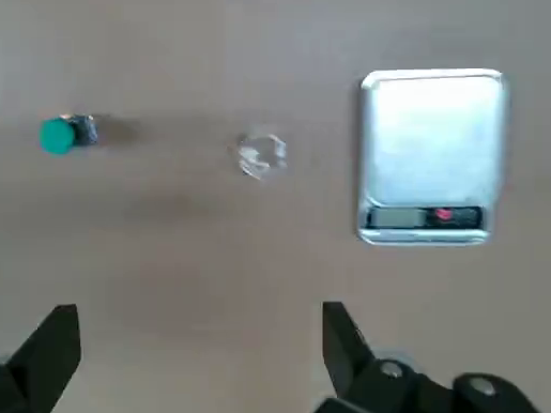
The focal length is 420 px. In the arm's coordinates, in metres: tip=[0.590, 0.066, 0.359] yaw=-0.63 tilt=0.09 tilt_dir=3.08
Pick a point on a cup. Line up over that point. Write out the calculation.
Cup: at (260, 155)
Spot straight below the gripper: (244, 156)
Gap right in the picture ≈ 0.020 m
Gap up in the picture ≈ 0.001 m
Picture right, in the arm's axes = (cos(yaw), sin(yaw)) = (cos(-0.63), sin(-0.63)) = (0.808, -0.589)
Picture up, in the arm's axes = (-sin(yaw), cos(yaw)) = (0.589, 0.808)
Move = gap right × picture right + gap up × picture up = 0.020 × (0.808, -0.589) + 0.001 × (0.589, 0.808) = (0.017, -0.011) m
New position = tip + move = (0.590, 0.066) + (0.017, -0.011) = (0.607, 0.055) m
Distance to move = √(0.017² + (-0.011)²) = 0.02025 m
Lined up before moving (within 0.02 m)? 0.02025 ≥ 0.02, so no
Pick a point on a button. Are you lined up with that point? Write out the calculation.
Button: at (62, 136)
Spot straight below the gripper: (244, 156)
Gap right in the picture ≈ -0.188 m
Gap up in the picture ≈ 0.034 m
Picture right, in the arm's axes = (cos(yaw), sin(yaw)) = (cos(-0.63), sin(-0.63)) = (0.808, -0.589)
Picture up, in the arm's axes = (-sin(yaw), cos(yaw)) = (0.589, 0.808)
Move = gap right × picture right + gap up × picture up = -0.188 × (0.808, -0.589) + 0.034 × (0.589, 0.808) = (-0.132, 0.138) m
New position = tip + move = (0.590, 0.066) + (-0.132, 0.138) = (0.458, 0.204) m
Distance to move = √((-0.132)² + 0.138²) = 0.191 m
Lined up (within 0.02 m)? 0.191 ≥ 0.02, so no
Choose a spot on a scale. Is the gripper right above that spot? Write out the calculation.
Scale: at (431, 155)
Spot straight below the gripper: (244, 156)
Gap right in the picture ≈ 0.210 m
Gap up in the picture ≈ 0.006 m
Picture right, in the arm's axes = (cos(yaw), sin(yaw)) = (cos(-0.63), sin(-0.63)) = (0.808, -0.589)
Picture up, in the arm's axes = (-sin(yaw), cos(yaw)) = (0.589, 0.808)
Move = gap right × picture right + gap up × picture up = 0.210 × (0.808, -0.589) + 0.006 × (0.589, 0.808) = (0.173, -0.119) m
New position = tip + move = (0.590, 0.066) + (0.173, -0.119) = (0.763, -0.053) m
Distance to move = √(0.173² + (-0.119)²) = 0.210 m
Lined up (within 0.02 m)? 0.210 ≥ 0.02, so no
